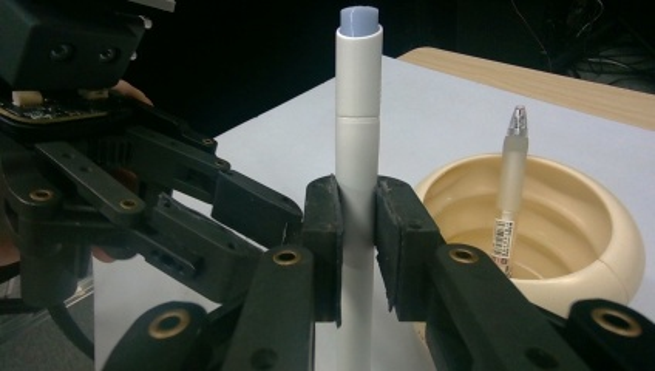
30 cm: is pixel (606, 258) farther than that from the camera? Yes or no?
No
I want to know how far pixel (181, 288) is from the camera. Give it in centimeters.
29.4 cm
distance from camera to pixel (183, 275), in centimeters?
11.1 cm
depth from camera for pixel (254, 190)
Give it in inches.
5.7 in
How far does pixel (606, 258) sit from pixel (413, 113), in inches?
12.3 in
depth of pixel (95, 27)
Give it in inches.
5.0 in
